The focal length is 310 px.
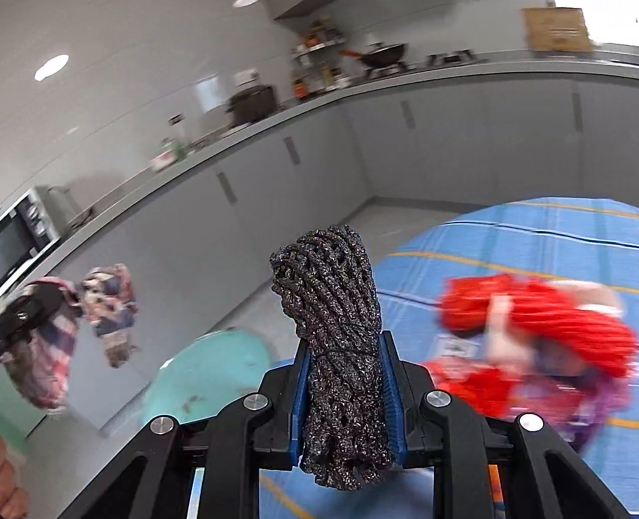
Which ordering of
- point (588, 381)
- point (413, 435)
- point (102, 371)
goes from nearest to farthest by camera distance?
point (413, 435)
point (588, 381)
point (102, 371)

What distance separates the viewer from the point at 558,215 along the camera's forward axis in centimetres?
34.1

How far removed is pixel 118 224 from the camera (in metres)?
1.01

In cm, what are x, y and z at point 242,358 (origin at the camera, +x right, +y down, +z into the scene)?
(-11.9, 14.9, 44.8)

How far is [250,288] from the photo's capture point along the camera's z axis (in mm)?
1481

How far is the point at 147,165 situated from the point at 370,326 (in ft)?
5.94

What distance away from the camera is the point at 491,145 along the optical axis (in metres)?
1.19

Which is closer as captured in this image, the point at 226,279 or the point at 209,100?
the point at 226,279

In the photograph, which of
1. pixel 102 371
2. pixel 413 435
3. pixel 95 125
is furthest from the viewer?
pixel 95 125

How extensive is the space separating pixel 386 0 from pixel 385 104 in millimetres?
892

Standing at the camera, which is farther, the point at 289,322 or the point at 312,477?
the point at 289,322

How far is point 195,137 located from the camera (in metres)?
1.67

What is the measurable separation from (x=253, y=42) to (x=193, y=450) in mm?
2320

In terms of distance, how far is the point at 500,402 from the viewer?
6.42 inches

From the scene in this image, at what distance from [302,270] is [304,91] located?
2.25 m

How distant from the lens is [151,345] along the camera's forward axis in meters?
1.17

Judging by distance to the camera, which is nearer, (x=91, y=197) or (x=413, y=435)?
(x=413, y=435)

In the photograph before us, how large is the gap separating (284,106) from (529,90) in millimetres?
1438

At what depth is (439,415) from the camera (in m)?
0.07

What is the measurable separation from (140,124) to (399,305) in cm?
175.6

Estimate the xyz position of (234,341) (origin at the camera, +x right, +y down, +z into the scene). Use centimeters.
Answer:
(-12.5, 11.8, 43.3)

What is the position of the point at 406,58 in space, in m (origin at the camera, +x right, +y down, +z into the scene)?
(0.532, -1.302, 1.654)

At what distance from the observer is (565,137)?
2.964 ft
